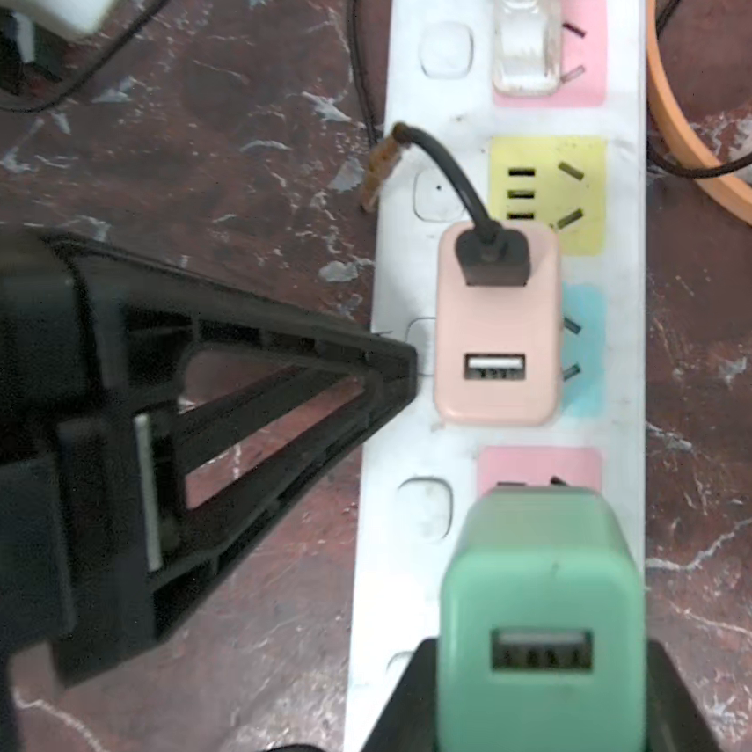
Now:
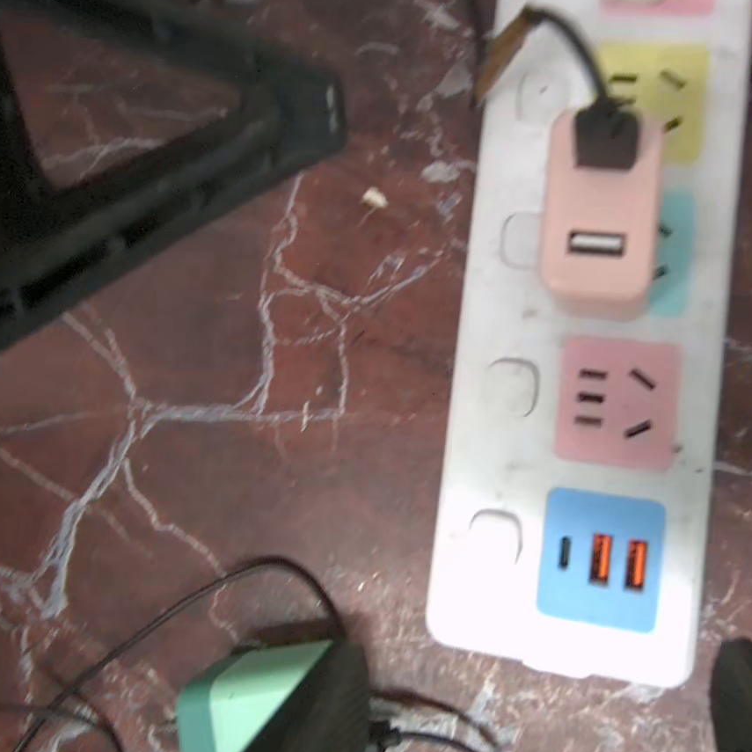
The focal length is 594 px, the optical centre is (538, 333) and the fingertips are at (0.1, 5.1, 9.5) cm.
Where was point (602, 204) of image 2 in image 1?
[497, 323]
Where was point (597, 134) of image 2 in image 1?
[482, 258]
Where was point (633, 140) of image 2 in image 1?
[524, 255]
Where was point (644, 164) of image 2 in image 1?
[539, 277]
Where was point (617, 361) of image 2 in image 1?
[535, 471]
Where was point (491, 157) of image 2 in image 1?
[388, 259]
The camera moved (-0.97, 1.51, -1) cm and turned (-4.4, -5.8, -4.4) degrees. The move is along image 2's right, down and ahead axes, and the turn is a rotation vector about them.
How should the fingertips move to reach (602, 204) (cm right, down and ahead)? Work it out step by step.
Same point in image 1: (497, 323)
Lens distortion: small, but non-square pixels can throw off triangulation
Depth ≈ 13.1 cm
Right of the camera ≈ 1.4 cm
Down from the camera ≈ -2.6 cm
From the fingertips = (right, down, depth) - fingertips = (1.4, -2.6, 13.1) - (0.1, 5.1, 9.5) = (1.3, -7.7, 3.6) cm
Between the fingers? no
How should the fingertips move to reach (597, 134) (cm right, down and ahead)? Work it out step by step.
Same point in image 1: (482, 258)
Lens distortion: small, but non-square pixels can throw off triangulation
Depth ≈ 12.6 cm
Right of the camera ≈ 1.3 cm
Down from the camera ≈ -3.9 cm
From the fingertips = (right, down, depth) - fingertips = (1.3, -3.9, 12.6) - (0.1, 5.1, 9.5) = (1.2, -9.0, 3.1) cm
Between the fingers? no
